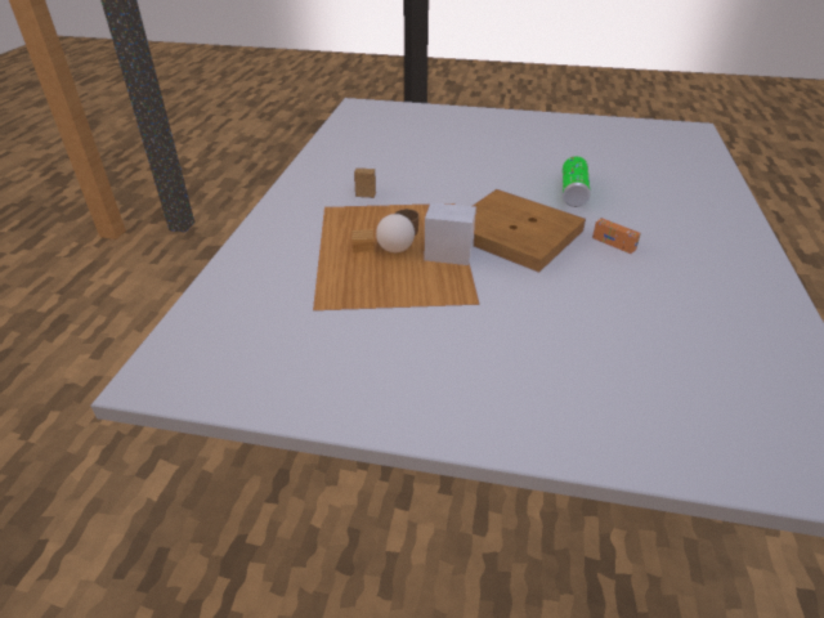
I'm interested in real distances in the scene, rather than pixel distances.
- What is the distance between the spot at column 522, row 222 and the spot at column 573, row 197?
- 158 millimetres
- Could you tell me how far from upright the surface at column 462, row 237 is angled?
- 0 deg
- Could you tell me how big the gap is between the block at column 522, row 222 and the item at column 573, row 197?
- 63 millimetres
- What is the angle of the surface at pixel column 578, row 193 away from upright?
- 1 deg
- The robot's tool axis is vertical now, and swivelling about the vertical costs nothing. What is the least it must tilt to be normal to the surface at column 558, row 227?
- 0 deg
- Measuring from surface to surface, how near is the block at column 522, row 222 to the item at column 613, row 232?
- 23 millimetres
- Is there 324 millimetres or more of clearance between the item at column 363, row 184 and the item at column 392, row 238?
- Nope
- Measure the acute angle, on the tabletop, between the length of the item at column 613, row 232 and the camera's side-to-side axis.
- 44 deg
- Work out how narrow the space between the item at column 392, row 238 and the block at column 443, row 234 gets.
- 23 millimetres
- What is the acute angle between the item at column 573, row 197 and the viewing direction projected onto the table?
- 11 deg
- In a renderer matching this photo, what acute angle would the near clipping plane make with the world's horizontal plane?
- 51 deg
